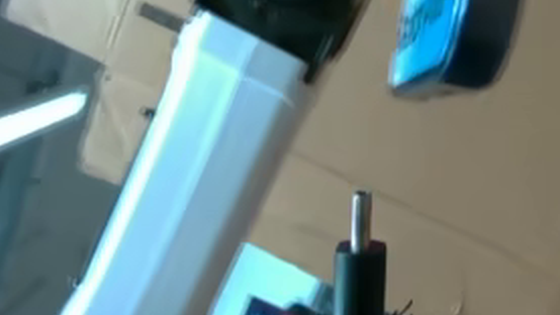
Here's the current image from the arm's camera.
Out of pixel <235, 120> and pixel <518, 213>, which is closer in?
pixel <235, 120>
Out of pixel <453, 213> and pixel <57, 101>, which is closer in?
pixel <453, 213>
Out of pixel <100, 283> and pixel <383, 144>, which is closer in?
pixel <100, 283>
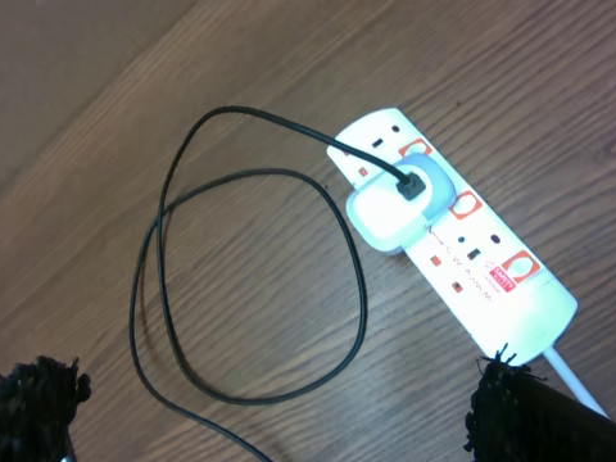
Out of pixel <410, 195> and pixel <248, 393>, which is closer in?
pixel <410, 195>
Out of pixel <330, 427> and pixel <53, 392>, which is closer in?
pixel <53, 392>
